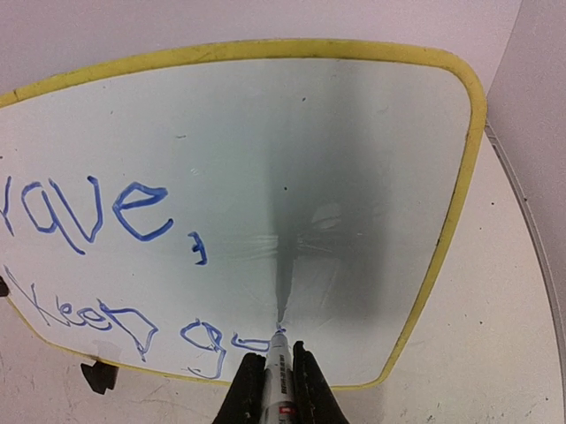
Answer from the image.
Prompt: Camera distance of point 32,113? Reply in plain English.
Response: Measured from the camera, point 32,113 is 9.2cm away.

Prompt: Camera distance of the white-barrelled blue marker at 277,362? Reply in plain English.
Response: Measured from the camera, the white-barrelled blue marker at 277,362 is 8.3cm away.

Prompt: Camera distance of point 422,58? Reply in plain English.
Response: Measured from the camera, point 422,58 is 7.6cm away.

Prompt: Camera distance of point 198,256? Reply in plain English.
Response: Measured from the camera, point 198,256 is 12.7cm away.

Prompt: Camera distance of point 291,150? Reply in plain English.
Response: Measured from the camera, point 291,150 is 9.7cm away.

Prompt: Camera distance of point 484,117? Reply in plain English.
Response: Measured from the camera, point 484,117 is 8.3cm away.

